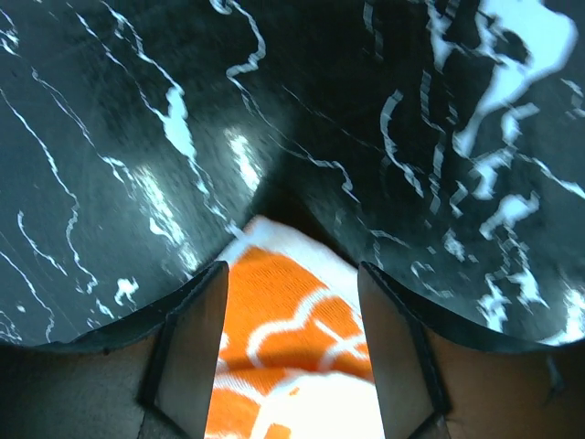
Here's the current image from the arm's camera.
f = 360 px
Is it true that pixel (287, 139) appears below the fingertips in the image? No.
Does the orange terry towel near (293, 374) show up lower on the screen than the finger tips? Yes.
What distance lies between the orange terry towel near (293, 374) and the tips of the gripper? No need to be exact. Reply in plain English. The orange terry towel lies roughly 8 cm from the fingertips.
